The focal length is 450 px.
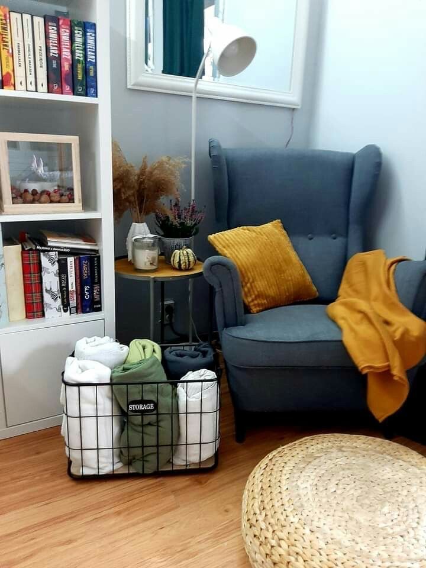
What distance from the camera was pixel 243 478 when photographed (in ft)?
4.69

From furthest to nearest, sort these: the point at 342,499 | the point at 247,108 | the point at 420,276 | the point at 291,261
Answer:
1. the point at 247,108
2. the point at 291,261
3. the point at 420,276
4. the point at 342,499

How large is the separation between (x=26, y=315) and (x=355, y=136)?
1.65 metres

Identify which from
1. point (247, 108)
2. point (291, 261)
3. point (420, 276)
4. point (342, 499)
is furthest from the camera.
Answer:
point (247, 108)

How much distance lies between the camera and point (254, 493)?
113cm

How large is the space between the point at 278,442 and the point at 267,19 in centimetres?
192

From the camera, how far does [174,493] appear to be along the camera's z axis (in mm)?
1360

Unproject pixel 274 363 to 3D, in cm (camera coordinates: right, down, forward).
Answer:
(20, 26, 145)

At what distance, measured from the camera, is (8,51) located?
1.30m

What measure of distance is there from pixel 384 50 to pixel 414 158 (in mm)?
511

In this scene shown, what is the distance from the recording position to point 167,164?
170 centimetres

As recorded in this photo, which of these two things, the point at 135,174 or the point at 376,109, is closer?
the point at 135,174

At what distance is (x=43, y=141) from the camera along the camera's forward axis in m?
1.43

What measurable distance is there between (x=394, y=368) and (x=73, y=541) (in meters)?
1.04

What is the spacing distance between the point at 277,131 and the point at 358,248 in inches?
30.9

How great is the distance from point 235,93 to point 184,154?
381 mm

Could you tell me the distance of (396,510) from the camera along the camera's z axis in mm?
1048

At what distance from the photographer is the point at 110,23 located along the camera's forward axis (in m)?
1.78

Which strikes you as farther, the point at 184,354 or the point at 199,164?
the point at 199,164

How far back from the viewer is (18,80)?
1.33m

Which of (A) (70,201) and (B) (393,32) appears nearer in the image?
(A) (70,201)

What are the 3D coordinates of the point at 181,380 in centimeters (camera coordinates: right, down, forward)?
(-10, 30, 140)

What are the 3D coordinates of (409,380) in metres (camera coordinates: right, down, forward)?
(0.67, 0.33, 1.53)
